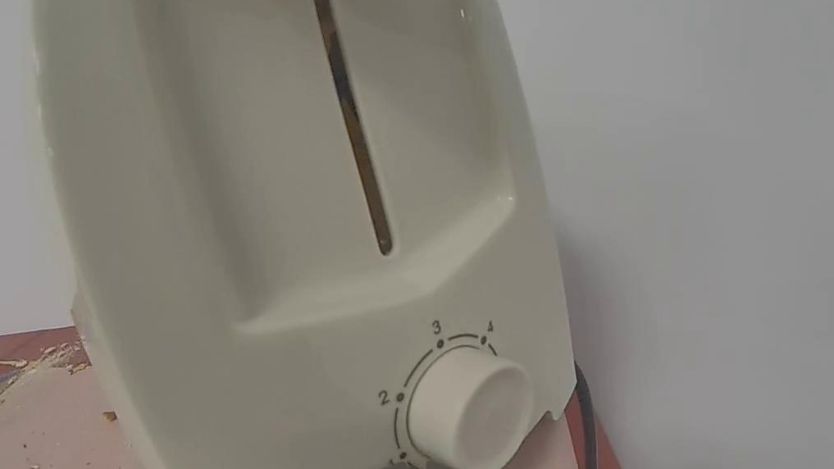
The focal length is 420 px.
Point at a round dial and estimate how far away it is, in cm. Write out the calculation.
Location: (472, 398)
Edge pixels: (445, 463), (496, 356)
Size in pixels = √((496 − 445)² + (463 − 356)²) = 119 px
Actual size ≈ 2.5 cm
Distance = focal length × actual size ÷ size in pixels = 420 × 2.5 ÷ 119 = 8.8 cm
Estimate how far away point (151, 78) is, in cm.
6.2
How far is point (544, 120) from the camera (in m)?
0.266
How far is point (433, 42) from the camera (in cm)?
9.9
